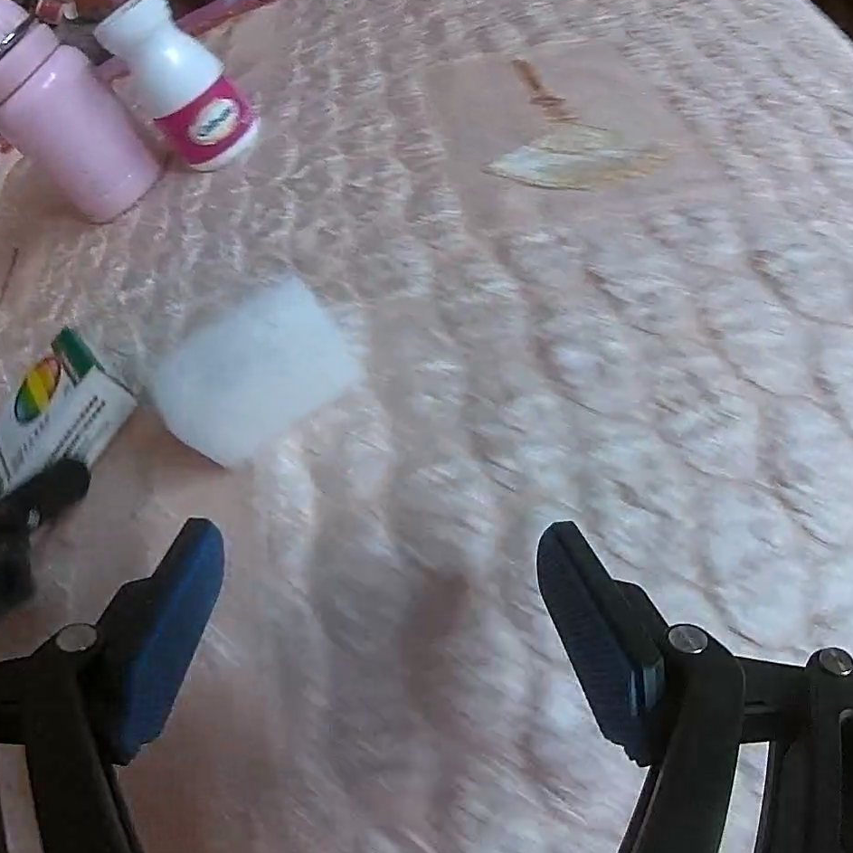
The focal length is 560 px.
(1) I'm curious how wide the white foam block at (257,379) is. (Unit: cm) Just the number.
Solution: 5.9
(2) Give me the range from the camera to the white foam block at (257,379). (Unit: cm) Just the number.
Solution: 15.9
